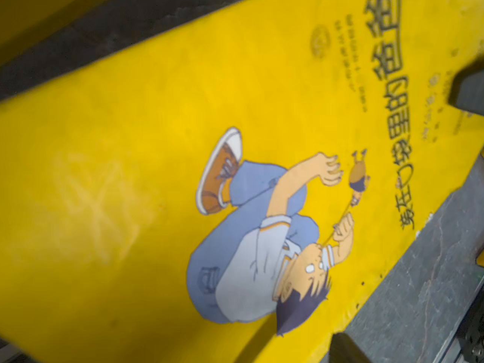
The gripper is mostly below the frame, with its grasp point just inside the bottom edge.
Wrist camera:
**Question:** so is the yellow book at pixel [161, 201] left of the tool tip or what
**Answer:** yes

